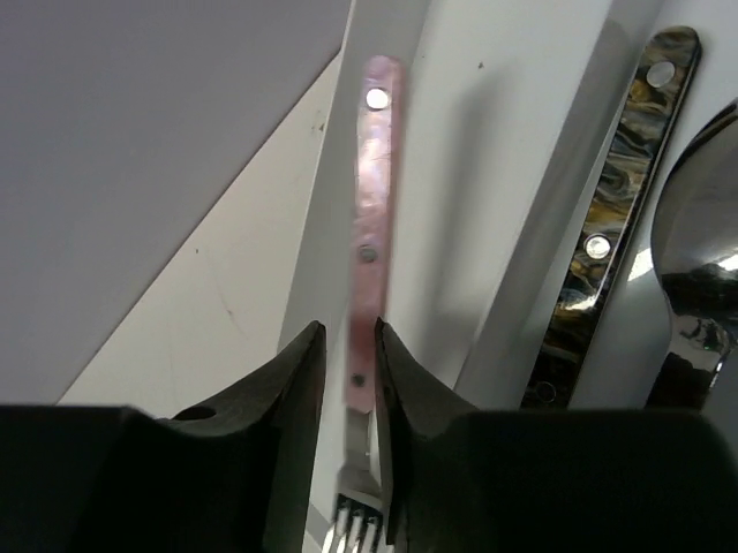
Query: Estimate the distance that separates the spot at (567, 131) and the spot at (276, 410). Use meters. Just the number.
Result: 0.097
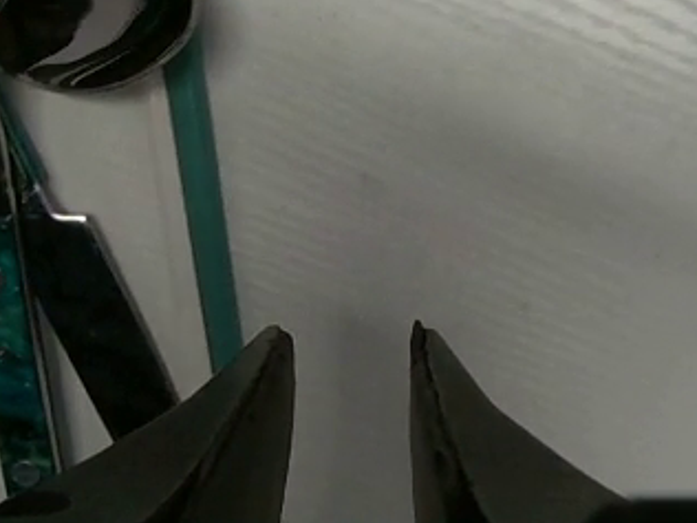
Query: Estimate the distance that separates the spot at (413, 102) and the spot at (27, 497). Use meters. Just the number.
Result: 0.119
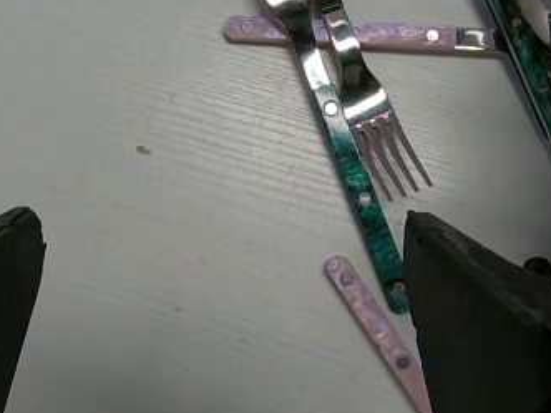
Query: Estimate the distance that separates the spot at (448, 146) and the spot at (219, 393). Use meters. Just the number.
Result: 0.163
